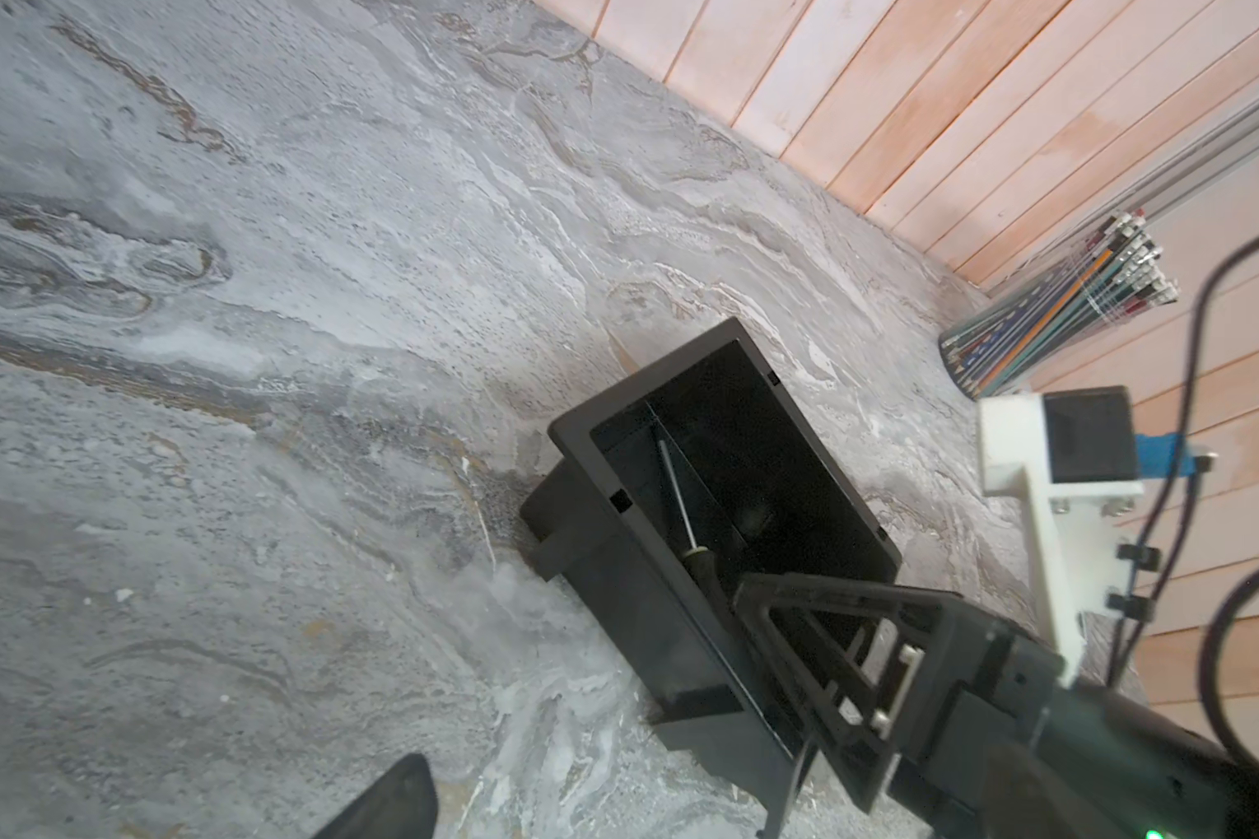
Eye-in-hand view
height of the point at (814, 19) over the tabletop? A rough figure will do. 9 centimetres.
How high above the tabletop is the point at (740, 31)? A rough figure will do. 5 centimetres.
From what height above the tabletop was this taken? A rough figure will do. 24 centimetres.
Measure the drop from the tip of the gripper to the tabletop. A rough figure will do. 15 centimetres.
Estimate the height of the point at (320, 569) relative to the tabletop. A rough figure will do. 0 centimetres.
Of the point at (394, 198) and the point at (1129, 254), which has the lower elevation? The point at (394, 198).
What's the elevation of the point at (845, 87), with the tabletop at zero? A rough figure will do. 6 centimetres.
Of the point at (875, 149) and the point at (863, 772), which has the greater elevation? The point at (863, 772).
